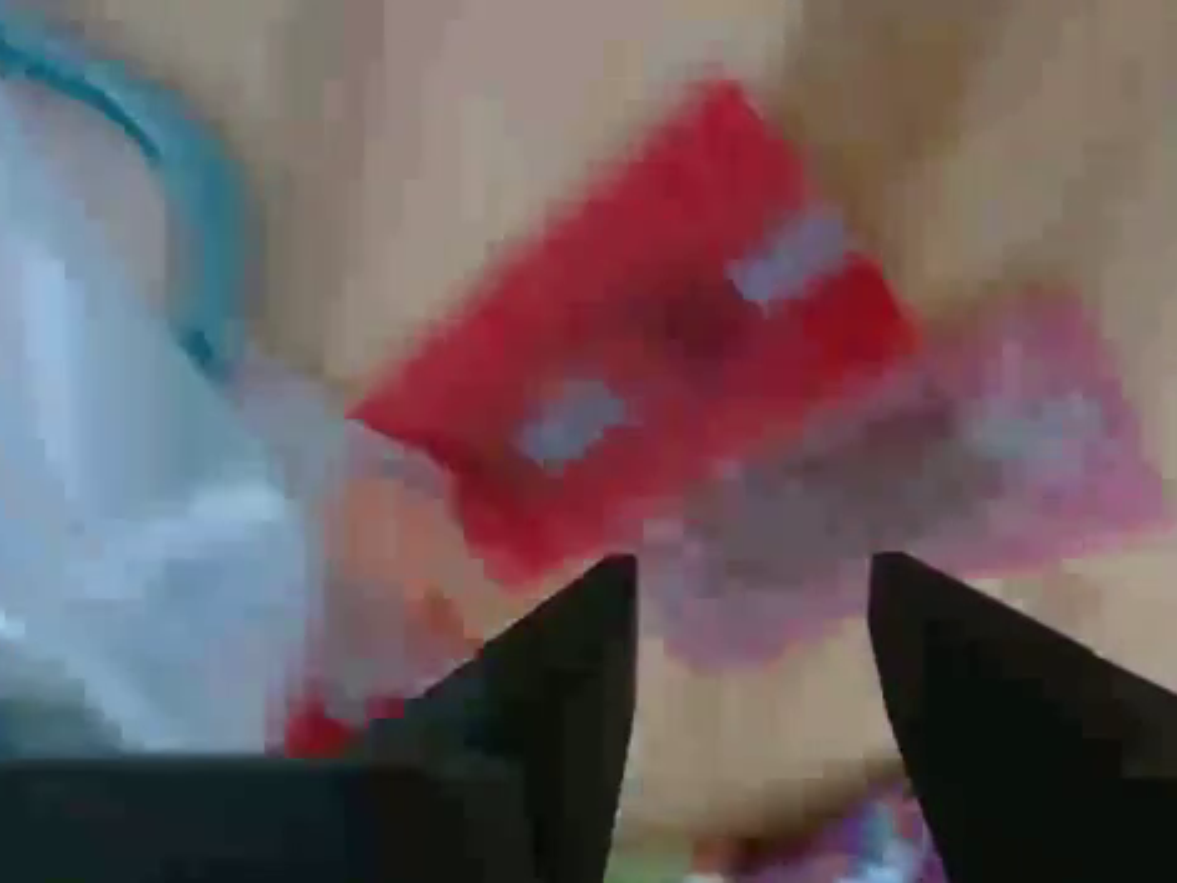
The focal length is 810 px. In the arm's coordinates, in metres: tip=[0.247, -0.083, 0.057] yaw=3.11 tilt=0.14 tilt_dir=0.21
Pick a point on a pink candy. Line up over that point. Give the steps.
Pink candy: pixel (946, 487)
Where the gripper would land: (781, 438)
Gap right in the image ≈ 0.033 m
Gap up in the image ≈ -0.009 m
Image right, in the arm's axes = (cos(yaw), sin(yaw)) = (cos(3.11), sin(3.11)) = (-1.000, 0.032)
Image up, in the arm's axes = (-sin(yaw), cos(yaw)) = (-0.032, -1.000)
Move = gap right * image right + gap up * image up = 0.033 * (-1.000, 0.032) + (-0.009) * (-0.032, -1.000) = (-0.033, 0.010) m
New position = tip + move = (0.247, -0.083) + (-0.033, 0.010) = (0.214, -0.073) m
Distance to move = sqrt((-0.033)^2 + 0.010^2) = 0.034 m
Lined up already (within 0.02 m)? 0.034 >= 0.02, so no
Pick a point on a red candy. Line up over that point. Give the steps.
Red candy: pixel (644, 362)
Where the gripper would land: (781, 438)
Gap right in the image ≈ -0.029 m
Gap up in the image ≈ 0.016 m
Image right, in the arm's axes = (cos(yaw), sin(yaw)) = (cos(3.11), sin(3.11)) = (-1.000, 0.032)
Image up, in the arm's axes = (-sin(yaw), cos(yaw)) = (-0.032, -1.000)
Move = gap right * image right + gap up * image up = -0.029 * (-1.000, 0.032) + 0.016 * (-0.032, -1.000) = (0.028, -0.017) m
New position = tip + move = (0.247, -0.083) + (0.028, -0.017) = (0.275, -0.100) m
Distance to move = sqrt(0.028^2 + (-0.017)^2) = 0.033 m
Lined up already (within 0.02 m)? 0.033 >= 0.02, so no
